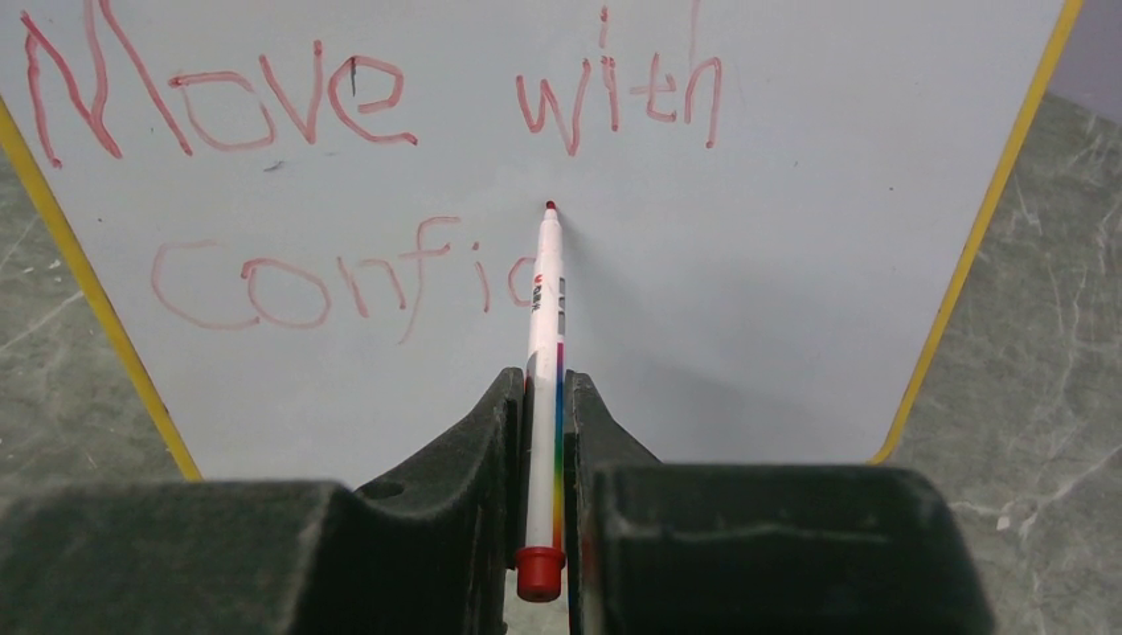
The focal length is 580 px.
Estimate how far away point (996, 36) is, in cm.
18.9
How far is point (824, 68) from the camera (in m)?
0.190
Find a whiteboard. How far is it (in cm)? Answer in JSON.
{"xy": [306, 155], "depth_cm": 18.5}
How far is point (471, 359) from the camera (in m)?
0.239
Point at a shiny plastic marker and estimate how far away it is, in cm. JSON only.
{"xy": [539, 558], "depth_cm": 10.1}
